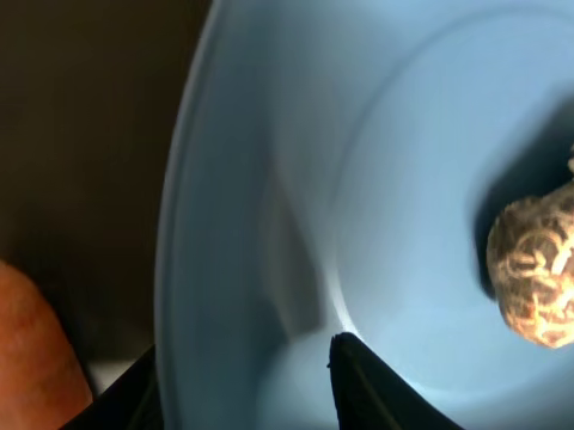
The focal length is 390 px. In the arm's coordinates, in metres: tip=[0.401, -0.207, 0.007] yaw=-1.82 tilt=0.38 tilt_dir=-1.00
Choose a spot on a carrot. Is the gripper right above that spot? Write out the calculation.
Carrot: pixel (31, 392)
Where the gripper would land: (255, 352)
Error right in the image ≈ -0.048 m
Error up in the image ≈ 0.002 m
Image right, in the arm's axes = (cos(yaw), sin(yaw)) = (cos(-1.82), sin(-1.82)) = (-0.247, -0.969)
Image up, in the arm's axes = (-sin(yaw), cos(yaw)) = (0.969, -0.247)
Move = error right × image right + error up × image up = -0.048 × (-0.247, -0.969) + 0.002 × (0.969, -0.247) = (0.014, 0.046) m
Target = tip + move = (0.401, -0.207) + (0.014, 0.046) = (0.415, -0.161) m
Length of the move = √(0.014² + 0.046²) = 0.048 m
Lined up (within 0.02 m)? 0.048 ≥ 0.02, so no
